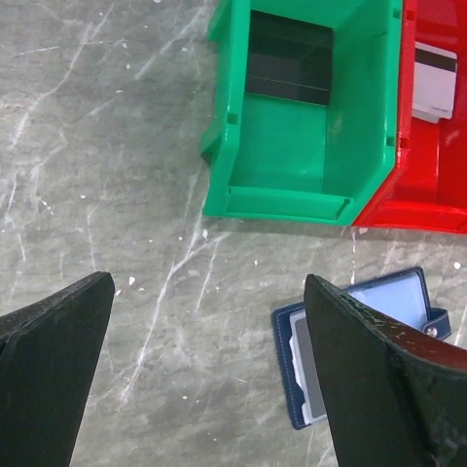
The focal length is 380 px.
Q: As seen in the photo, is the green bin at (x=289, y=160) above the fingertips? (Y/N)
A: Y
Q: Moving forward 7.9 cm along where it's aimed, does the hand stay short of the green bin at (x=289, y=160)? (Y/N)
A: Y
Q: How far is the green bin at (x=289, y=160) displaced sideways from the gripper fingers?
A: 5 cm right
